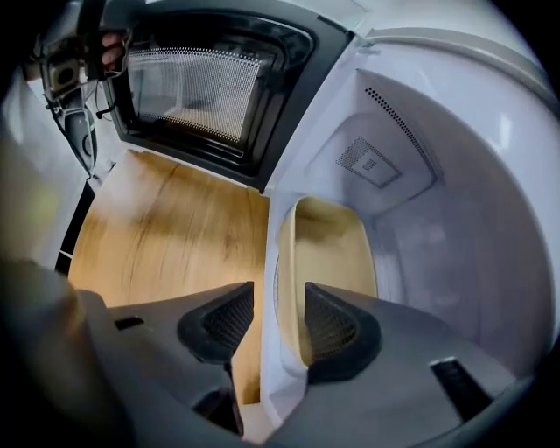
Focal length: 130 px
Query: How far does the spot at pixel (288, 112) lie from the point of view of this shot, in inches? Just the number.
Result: 4.1
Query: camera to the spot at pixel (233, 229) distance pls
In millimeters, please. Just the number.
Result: 192
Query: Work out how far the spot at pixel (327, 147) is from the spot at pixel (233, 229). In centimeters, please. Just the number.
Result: 16.6
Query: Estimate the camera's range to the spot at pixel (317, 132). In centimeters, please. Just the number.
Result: 11.1
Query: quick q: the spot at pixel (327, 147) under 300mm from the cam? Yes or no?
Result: yes
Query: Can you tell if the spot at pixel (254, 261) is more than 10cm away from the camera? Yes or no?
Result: yes
